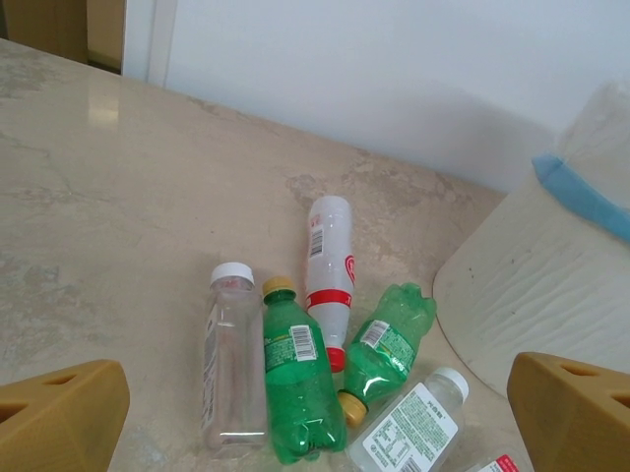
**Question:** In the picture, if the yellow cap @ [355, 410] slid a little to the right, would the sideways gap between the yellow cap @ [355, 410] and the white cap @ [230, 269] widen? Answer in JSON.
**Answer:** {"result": "yes"}

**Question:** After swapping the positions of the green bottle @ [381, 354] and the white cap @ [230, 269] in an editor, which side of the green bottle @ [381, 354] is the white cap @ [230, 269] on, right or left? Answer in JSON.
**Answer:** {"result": "right"}

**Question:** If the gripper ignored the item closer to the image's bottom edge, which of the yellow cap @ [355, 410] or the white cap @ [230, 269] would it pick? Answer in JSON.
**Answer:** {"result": "the white cap"}

